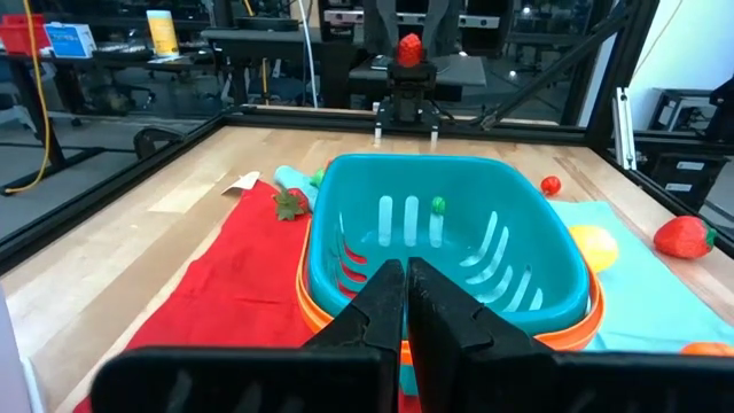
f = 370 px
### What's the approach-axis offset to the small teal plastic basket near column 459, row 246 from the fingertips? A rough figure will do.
0.24m.

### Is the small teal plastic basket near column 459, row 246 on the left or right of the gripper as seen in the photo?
Right.

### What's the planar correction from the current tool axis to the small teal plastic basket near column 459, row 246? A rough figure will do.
Right: 0.08m; down: 0.10m.

